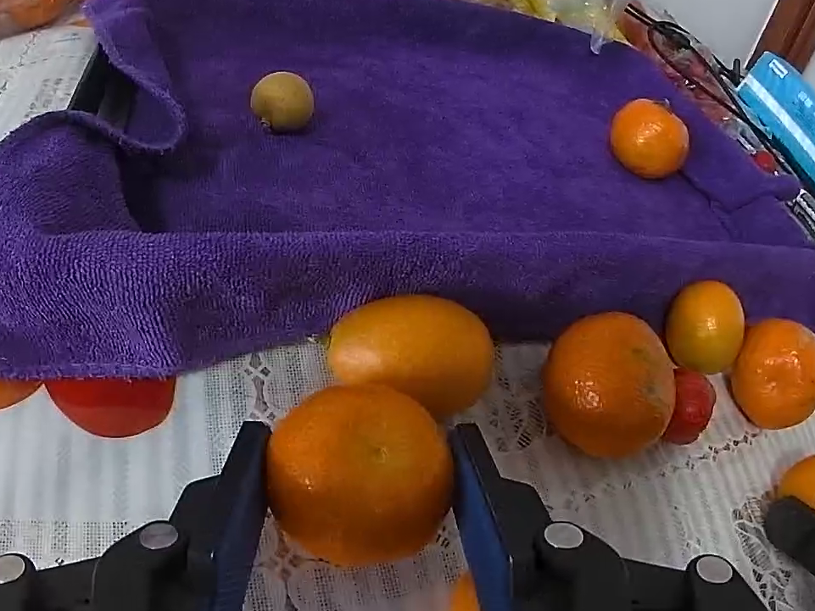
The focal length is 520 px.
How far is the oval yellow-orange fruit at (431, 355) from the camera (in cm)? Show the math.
Physical span: about 4.1 cm
Edges: (340, 320), (491, 379)
Apparent span = sqrt((491 - 340)^2 + (379 - 320)^2) = 162 px
Distance = focal length * physical span / apparent span = 520 * 4.1 / 162 = 13.2 cm
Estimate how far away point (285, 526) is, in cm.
10.2
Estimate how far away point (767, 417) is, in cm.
14.8
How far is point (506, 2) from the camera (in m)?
0.315
